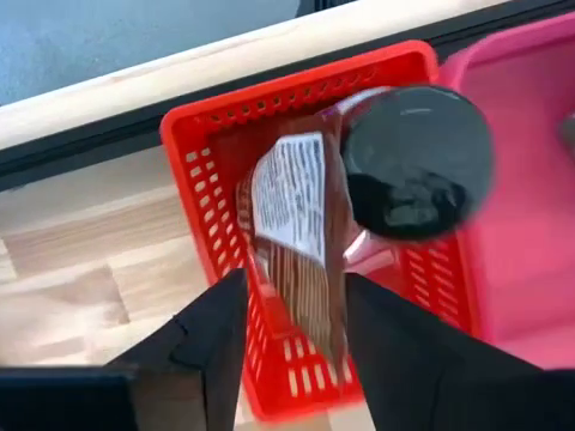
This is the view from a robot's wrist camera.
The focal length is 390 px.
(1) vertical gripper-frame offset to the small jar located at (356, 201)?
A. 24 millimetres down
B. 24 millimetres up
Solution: B.
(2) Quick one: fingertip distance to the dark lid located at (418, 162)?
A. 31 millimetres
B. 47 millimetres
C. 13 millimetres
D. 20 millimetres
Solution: B.
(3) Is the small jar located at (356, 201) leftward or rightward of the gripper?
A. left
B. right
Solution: B.
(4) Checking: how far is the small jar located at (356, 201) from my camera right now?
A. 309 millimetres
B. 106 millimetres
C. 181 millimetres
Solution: B.
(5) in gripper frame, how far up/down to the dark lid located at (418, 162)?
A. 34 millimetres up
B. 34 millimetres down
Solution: A.
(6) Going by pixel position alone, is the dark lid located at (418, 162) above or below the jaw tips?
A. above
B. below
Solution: A.
